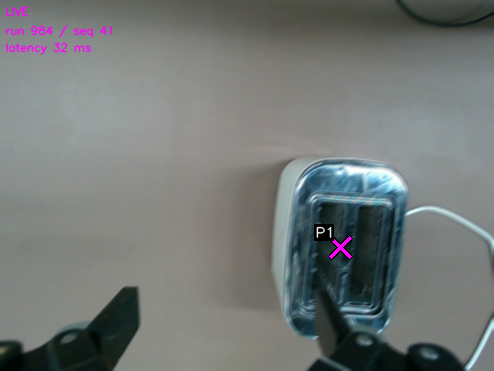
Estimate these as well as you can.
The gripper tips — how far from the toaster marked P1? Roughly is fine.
268 millimetres
